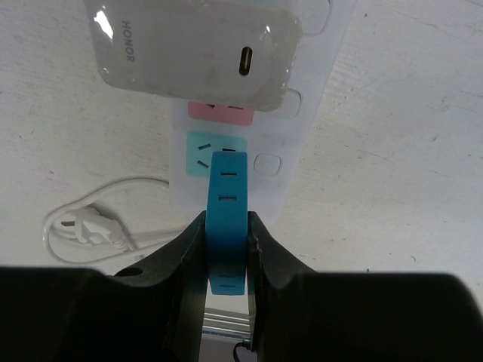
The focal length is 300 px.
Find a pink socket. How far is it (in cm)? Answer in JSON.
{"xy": [219, 113], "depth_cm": 15.5}
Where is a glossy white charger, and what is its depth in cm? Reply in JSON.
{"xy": [103, 228], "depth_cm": 24.8}
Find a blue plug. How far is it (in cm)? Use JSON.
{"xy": [228, 189], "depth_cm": 12.5}
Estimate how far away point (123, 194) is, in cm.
24.6
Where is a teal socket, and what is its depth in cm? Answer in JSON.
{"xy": [202, 148], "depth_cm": 17.1}
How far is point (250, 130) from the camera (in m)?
0.161
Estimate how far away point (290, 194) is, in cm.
23.7
